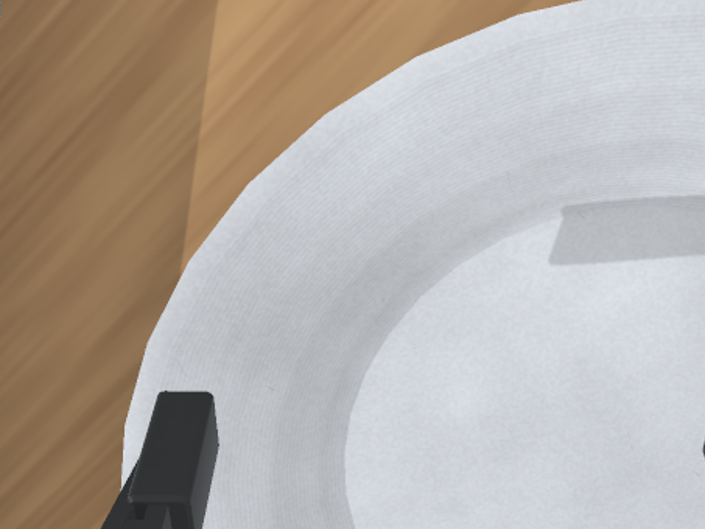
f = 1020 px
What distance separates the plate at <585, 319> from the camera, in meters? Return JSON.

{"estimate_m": 0.176}

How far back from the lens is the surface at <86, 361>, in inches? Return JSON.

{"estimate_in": 7.0}

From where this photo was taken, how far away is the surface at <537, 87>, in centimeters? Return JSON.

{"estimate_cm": 14.8}

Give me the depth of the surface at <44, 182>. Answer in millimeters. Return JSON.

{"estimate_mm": 165}

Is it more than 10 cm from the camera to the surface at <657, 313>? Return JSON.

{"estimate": true}

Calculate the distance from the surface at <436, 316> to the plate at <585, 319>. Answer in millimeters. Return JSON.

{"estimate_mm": 26}

